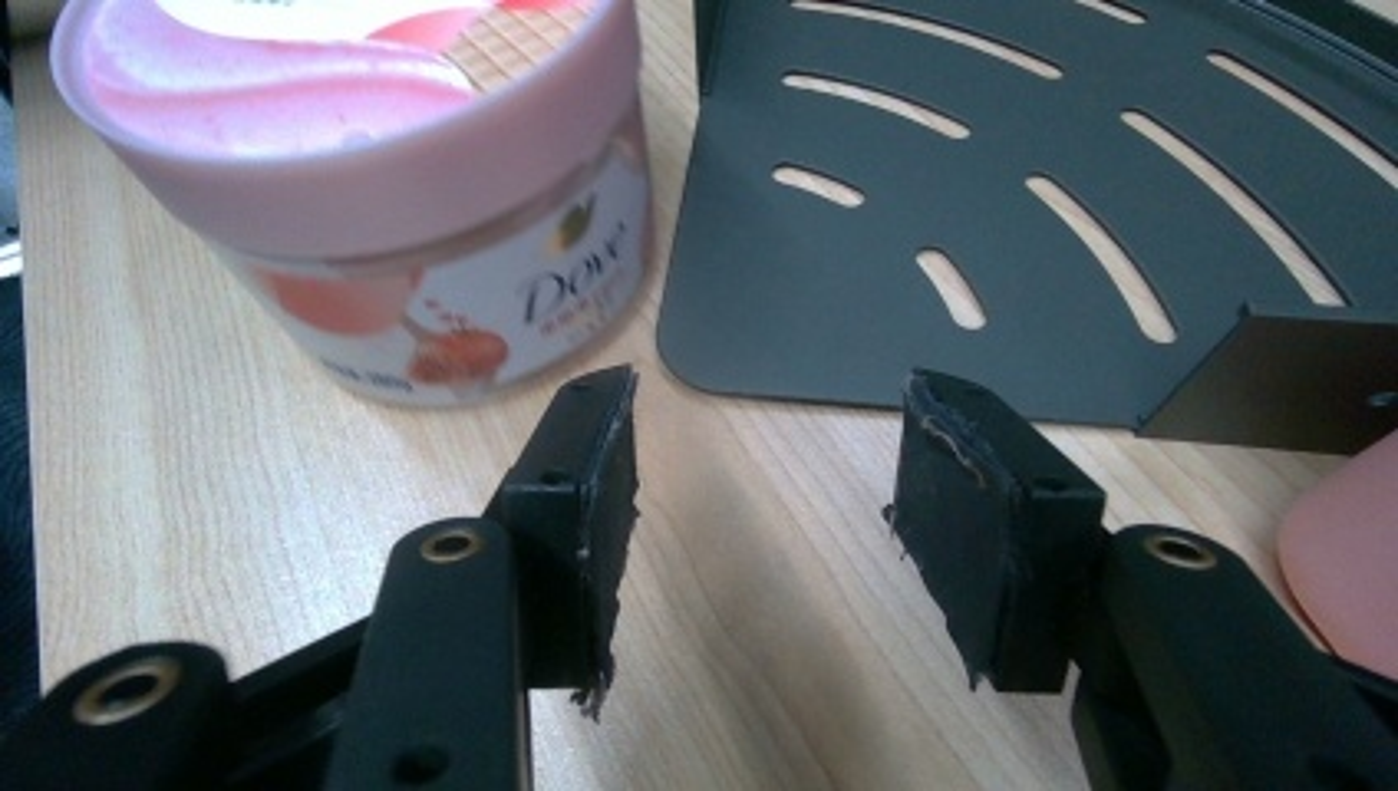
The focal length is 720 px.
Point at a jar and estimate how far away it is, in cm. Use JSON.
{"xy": [380, 182], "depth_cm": 10.2}
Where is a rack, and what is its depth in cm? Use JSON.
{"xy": [1020, 212], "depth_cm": 17.9}
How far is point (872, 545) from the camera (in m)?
0.137
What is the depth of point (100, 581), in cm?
14.0
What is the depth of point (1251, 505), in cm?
13.7
